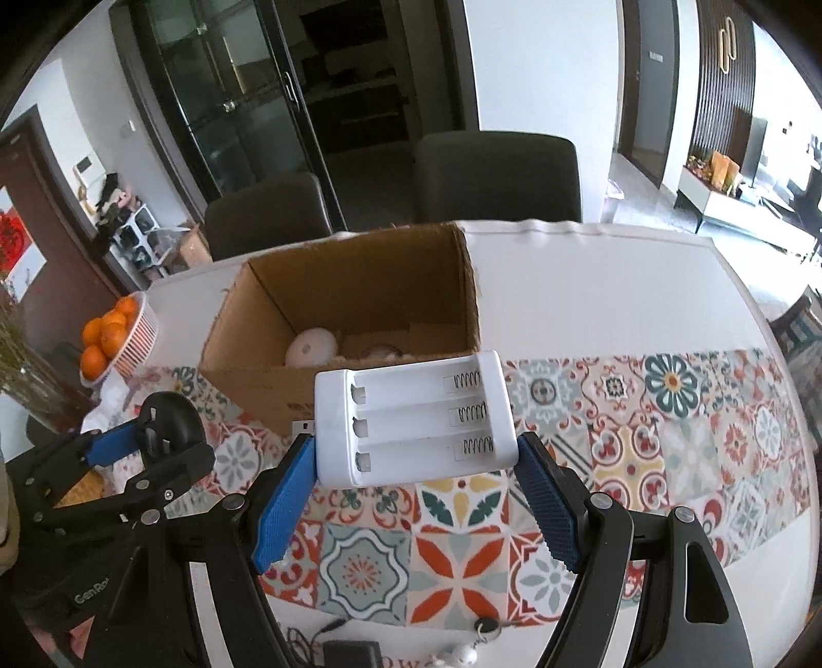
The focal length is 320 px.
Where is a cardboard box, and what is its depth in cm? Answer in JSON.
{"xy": [400, 286], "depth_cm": 33.4}
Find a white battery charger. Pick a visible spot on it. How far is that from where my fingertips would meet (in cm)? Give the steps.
Where the fingertips would meet: at (418, 441), depth ~ 12.9 cm
White battery charger: at (424, 421), depth ~ 11.8 cm
Ahead = object depth - fingertip depth = 11.8 - 12.9 = -1.1 cm
Right of the fingertips ~ 0.2 cm
Down from the fingertips ~ -1.1 cm
Distance = sqrt(ahead**2 + right**2 + down**2) = sqrt((-1.1)**2 + 0.2**2 + (-1.1)**2) = 1.6 cm
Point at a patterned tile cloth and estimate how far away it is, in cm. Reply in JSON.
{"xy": [452, 557], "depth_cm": 24.7}
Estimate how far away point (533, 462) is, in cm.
9.4
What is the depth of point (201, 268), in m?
0.627
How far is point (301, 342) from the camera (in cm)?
35.9
